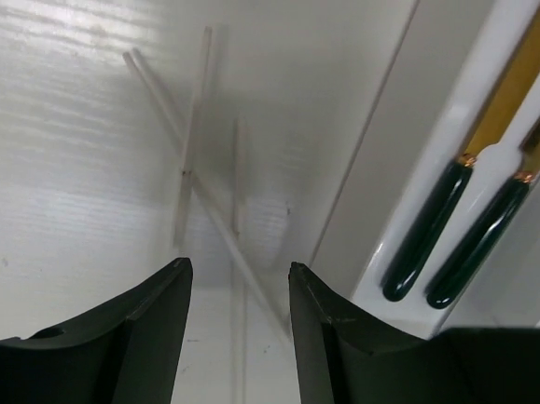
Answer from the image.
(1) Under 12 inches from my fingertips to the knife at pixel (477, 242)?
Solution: yes
